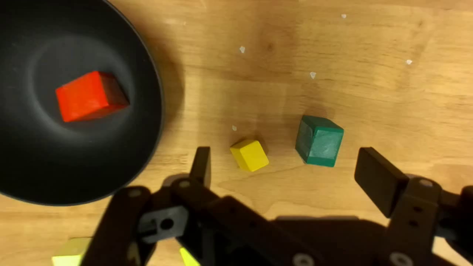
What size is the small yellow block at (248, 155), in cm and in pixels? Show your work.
Real span ≈ 3.4 cm
Edges: (241, 139), (256, 170)
Span in pixels = √((256 − 241)² + (170 − 139)²) = 34 px
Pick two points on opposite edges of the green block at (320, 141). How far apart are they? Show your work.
Real span ≈ 4.4 cm
Edges: (296, 137), (340, 146)
Span in pixels = √((340 − 296)² + (146 − 137)²) = 45 px
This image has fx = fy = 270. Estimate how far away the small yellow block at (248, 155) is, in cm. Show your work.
Depth = focal length × real span / span in pixels = 270 × 3.4 / 34 = 27.0 cm
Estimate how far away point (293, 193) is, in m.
0.301
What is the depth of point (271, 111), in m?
0.271
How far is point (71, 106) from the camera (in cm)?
22.0
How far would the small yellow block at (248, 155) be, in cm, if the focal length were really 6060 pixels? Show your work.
Depth = focal length × real span / span in pixels = 6060 × 3.4 / 34 = 606.0 cm
